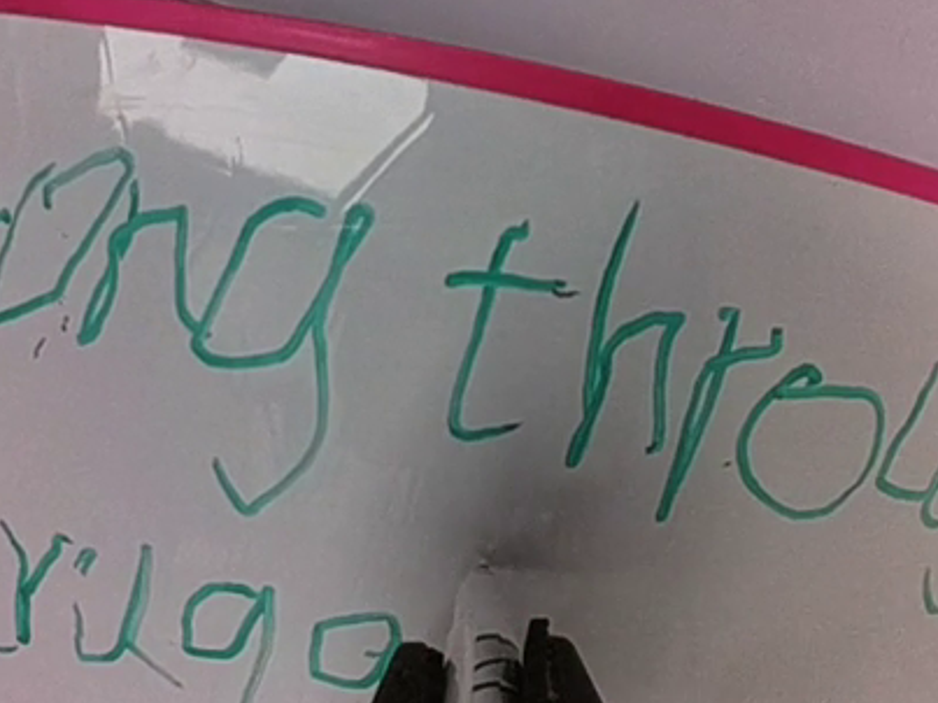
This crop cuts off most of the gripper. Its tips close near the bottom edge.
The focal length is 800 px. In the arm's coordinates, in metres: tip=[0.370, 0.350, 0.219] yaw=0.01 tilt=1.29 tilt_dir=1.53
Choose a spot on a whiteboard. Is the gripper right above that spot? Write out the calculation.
Whiteboard: pixel (224, 327)
Going straight down, the gripper lands at: (497, 672)
Error right in the picture ≈ -0.046 m
Error up in the picture ≈ 0.056 m
Picture right, in the arm's axes = (cos(yaw), sin(yaw)) = (cos(0.01), sin(0.01)) = (1.000, 0.010)
Picture up, in the arm's axes = (-sin(yaw), cos(yaw)) = (-0.010, 1.000)
Move = error right × picture right + error up × picture up = -0.046 × (1.000, 0.010) + 0.056 × (-0.010, 1.000) = (-0.047, 0.056) m
New position = tip + move = (0.370, 0.350) + (-0.047, 0.056) = (0.323, 0.406) m
Distance to move = √((-0.047)² + 0.056²) = 0.073 m
Lined up (within 0.02 m)? 0.073 ≥ 0.02, so no
